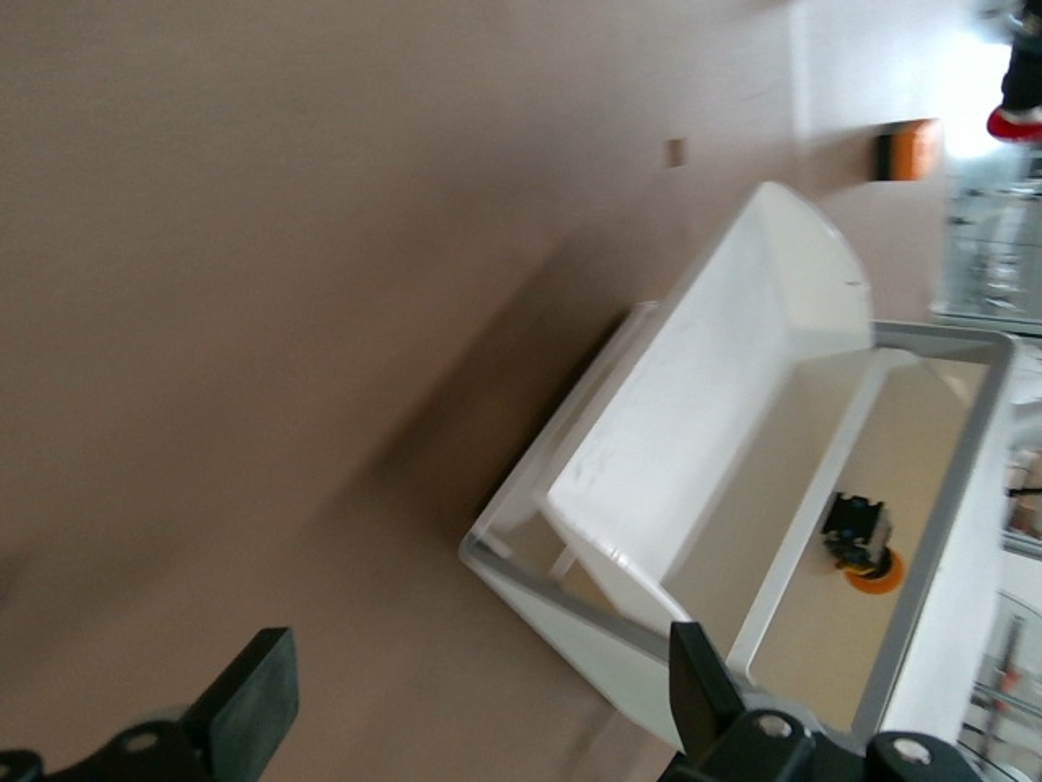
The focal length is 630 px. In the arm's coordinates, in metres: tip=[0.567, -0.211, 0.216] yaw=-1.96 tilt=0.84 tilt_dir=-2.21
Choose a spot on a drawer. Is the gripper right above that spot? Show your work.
Drawer: pixel (700, 424)
Spot straight below the gripper: (171, 443)
Offset right in the image ≈ 0.272 m
Offset up in the image ≈ -0.028 m (measured in the arm's xy plane; from this camera angle, the point appears above the landing spot)
Image right, in the arm's axes = (cos(yaw), sin(yaw)) = (cos(-1.96), sin(-1.96)) = (-0.379, -0.925)
Image up, in the arm's axes = (-sin(yaw), cos(yaw)) = (0.925, -0.379)
Move = offset right * image right + offset up * image up = 0.272 * (-0.379, -0.925) + (-0.028) * (0.925, -0.379) = (-0.129, -0.241) m
Target = tip + move = (0.567, -0.211) + (-0.129, -0.241) = (0.438, -0.452) m
Distance to move = sqrt((-0.129)^2 + (-0.241)^2) = 0.273 m
Lined up (within 0.02 m)? 0.273 >= 0.02, so no
